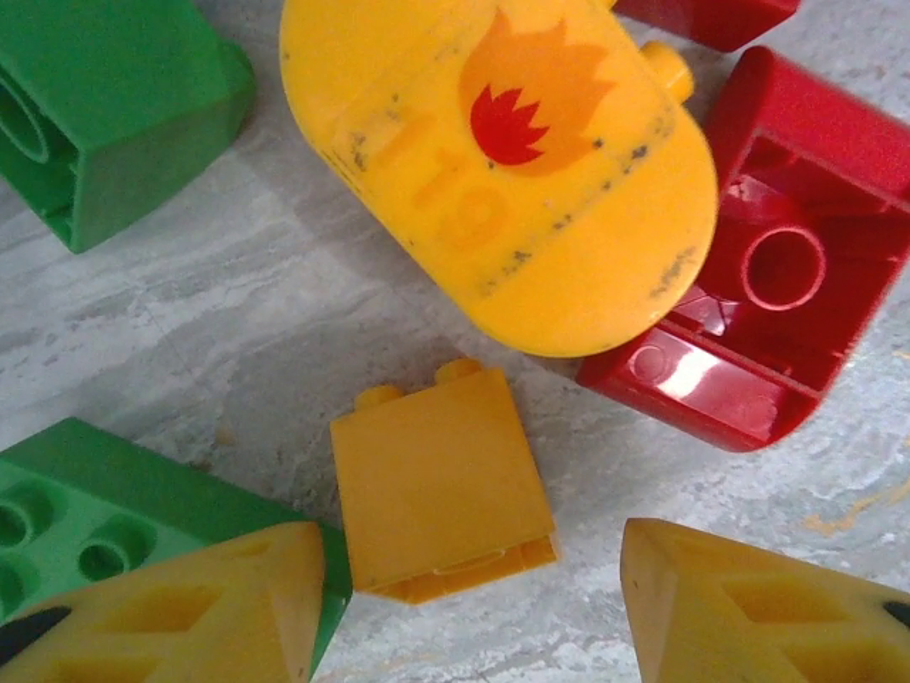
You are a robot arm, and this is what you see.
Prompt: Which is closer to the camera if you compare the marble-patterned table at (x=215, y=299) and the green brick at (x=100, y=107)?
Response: the green brick

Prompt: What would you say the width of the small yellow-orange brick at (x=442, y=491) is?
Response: approx. 3.2 centimeters

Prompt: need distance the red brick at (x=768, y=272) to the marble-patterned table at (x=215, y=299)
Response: approx. 9.6 centimeters

